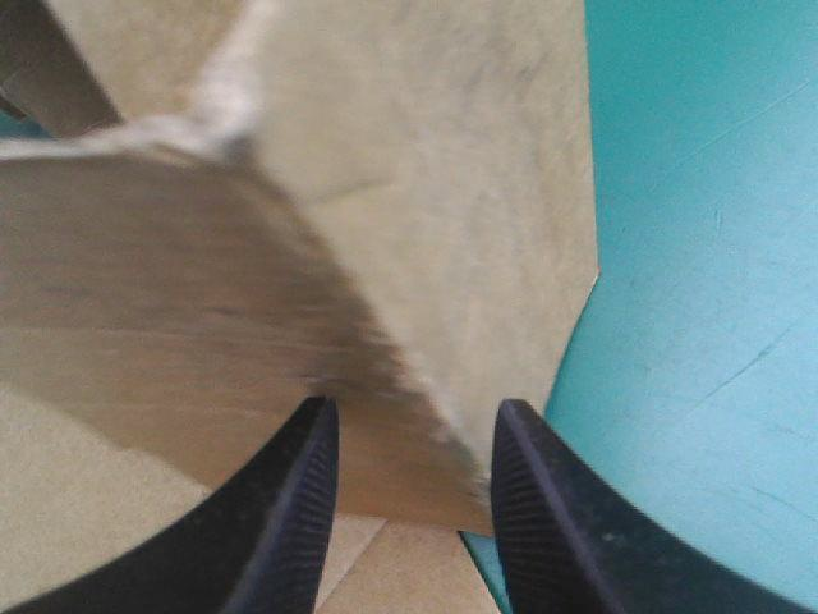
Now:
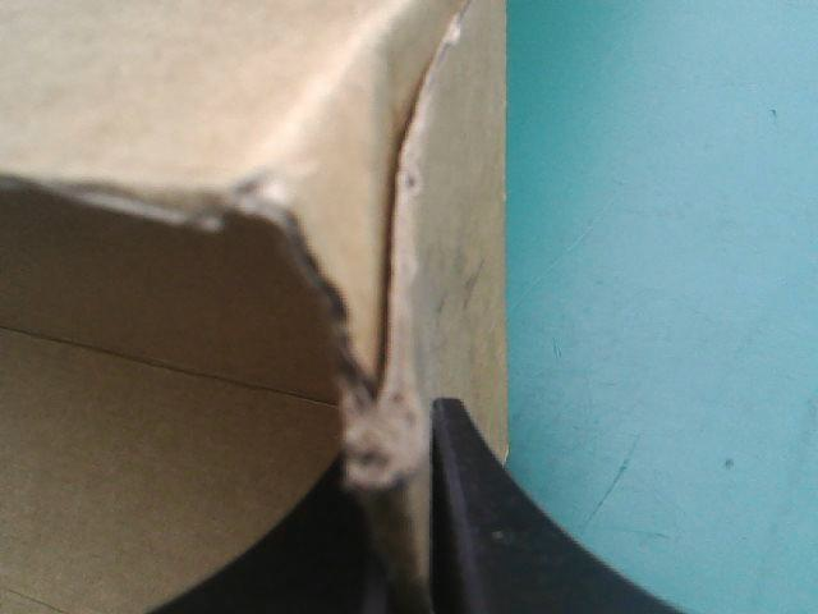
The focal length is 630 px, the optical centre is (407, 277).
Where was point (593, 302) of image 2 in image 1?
[765, 165]
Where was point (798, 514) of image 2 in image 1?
out of view
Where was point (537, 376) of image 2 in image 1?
[673, 233]
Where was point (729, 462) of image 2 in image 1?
out of view
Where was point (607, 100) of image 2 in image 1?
out of view
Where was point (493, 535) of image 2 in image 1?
on the gripper
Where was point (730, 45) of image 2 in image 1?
out of view
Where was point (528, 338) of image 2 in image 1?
[674, 192]
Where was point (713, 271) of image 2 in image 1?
out of view
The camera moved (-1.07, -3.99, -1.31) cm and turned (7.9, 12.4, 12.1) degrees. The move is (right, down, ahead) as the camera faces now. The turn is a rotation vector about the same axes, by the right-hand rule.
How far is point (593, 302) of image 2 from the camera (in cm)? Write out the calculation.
In image 1: (765, 165)
Lens distortion: small
Corrected for the turn = (765, 165) rotated by (-7.9, -12.4, -12.1) degrees = (579, 207)
Shift in y = 207 - 302 = -95 px
Pixels from centre = 207 - 277 = -70 px
Depth = (focal length * move down - pixels from centre * move ahead) / shift = (630 * (-3.99) - (-70) * (-1.31)) / (-95) = (-2513.7 - 91.7) / (-95) = -2605.4 / (-95) = 27.4 cm
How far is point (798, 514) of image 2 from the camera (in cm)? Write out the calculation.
In image 1: out of view, so can't triangulate
Estimated depth ~ 22.4 cm
